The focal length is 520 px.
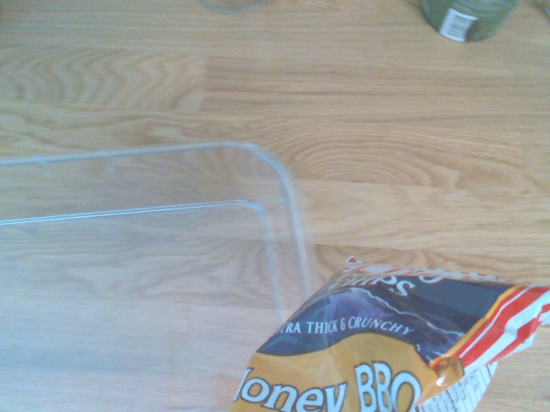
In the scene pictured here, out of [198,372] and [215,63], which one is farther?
[215,63]

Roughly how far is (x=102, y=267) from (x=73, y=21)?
0.686ft

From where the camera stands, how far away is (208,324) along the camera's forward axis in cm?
37.1

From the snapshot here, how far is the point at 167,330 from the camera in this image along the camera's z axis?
1.211 feet

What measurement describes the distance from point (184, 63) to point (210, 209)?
0.13 meters

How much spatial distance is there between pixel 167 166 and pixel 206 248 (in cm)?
7.2

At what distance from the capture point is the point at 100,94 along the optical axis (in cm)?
41.7

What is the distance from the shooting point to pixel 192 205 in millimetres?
397

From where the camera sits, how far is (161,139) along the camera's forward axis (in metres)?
0.41

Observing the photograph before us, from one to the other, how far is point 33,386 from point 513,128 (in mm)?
403

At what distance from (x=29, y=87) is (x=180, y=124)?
0.407 feet

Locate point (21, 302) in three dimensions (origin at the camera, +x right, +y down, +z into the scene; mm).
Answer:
(-180, 68, 373)

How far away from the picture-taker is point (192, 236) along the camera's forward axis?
0.39 meters

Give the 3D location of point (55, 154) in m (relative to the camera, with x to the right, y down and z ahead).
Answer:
(-0.168, -0.041, 0.403)

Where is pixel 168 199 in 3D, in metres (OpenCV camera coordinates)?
(-0.081, -0.006, 0.397)

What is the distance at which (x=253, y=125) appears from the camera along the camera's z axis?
0.41 m

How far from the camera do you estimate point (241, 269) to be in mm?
382

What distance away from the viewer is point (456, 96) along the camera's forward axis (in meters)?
0.42

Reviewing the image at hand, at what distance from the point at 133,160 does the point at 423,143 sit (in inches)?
8.90

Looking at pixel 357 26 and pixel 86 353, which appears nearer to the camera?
pixel 86 353
